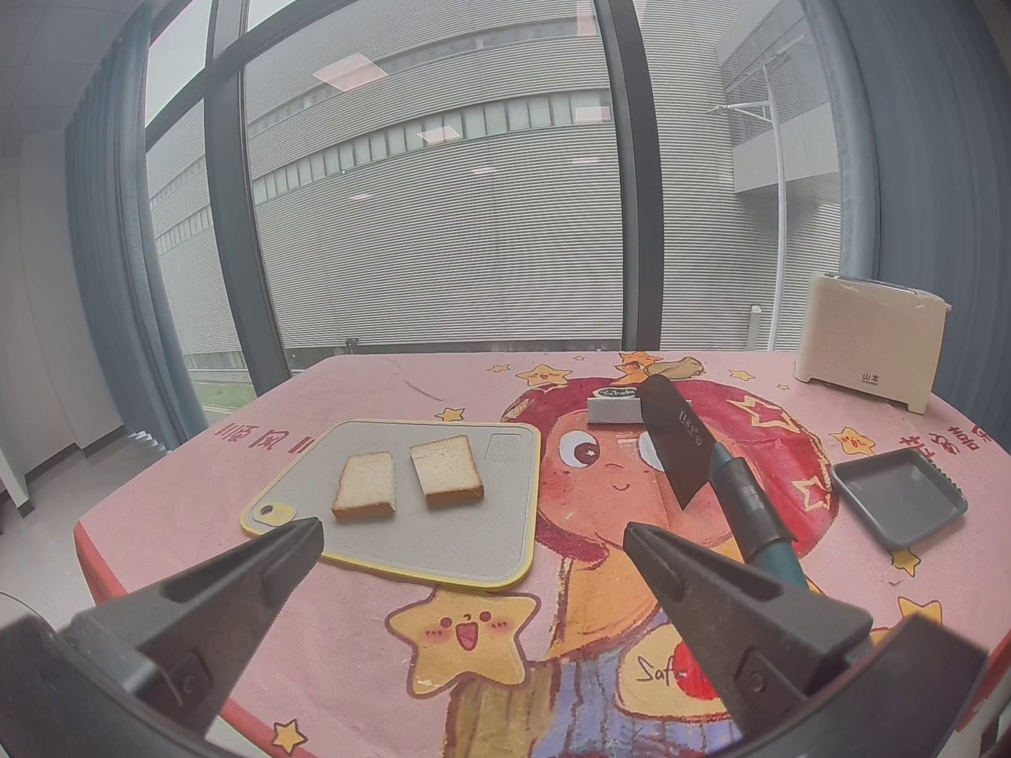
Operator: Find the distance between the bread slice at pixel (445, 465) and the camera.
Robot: The camera is 27.6 cm from the bread slice at pixel (445, 465).
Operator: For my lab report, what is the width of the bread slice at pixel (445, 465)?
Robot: Maybe 4.9 cm.
